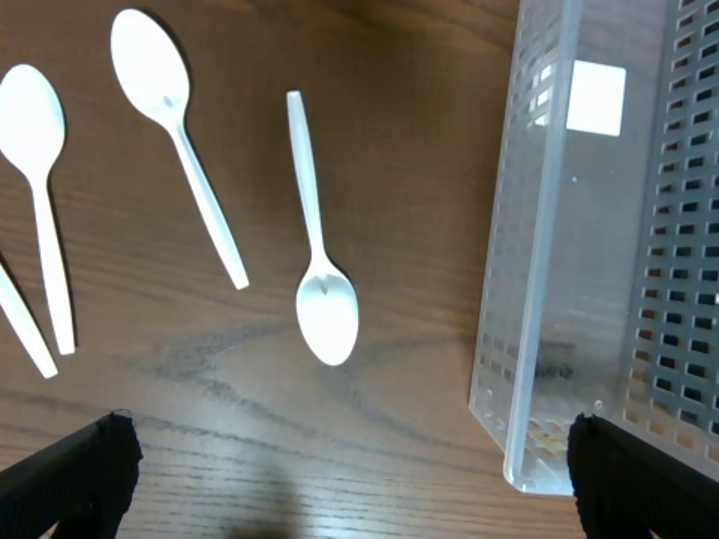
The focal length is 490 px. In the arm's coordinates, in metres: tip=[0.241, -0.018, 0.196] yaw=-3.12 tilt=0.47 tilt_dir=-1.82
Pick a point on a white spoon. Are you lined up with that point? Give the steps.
White spoon: at (325, 291)
Spot straight below the gripper: (302, 322)
Gap right in the image ≈ 0.014 m
Gap up in the image ≈ 0.020 m
Image right, in the arm's axes = (cos(yaw), sin(yaw)) = (cos(-3.12), sin(-3.12)) = (-1.000, -0.022)
Image up, in the arm's axes = (-sin(yaw), cos(yaw)) = (0.022, -1.000)
Move = gap right · image right + gap up · image up = 0.014 · (-1.000, -0.022) + 0.020 · (0.022, -1.000) = (-0.014, -0.020) m
New position = tip + move = (0.241, -0.018) + (-0.014, -0.020) = (0.227, -0.038) m
Distance to move = √((-0.014)² + (-0.020)²) = 0.024 m
Lined up (within 0.02 m)? 0.024 ≥ 0.02, so no
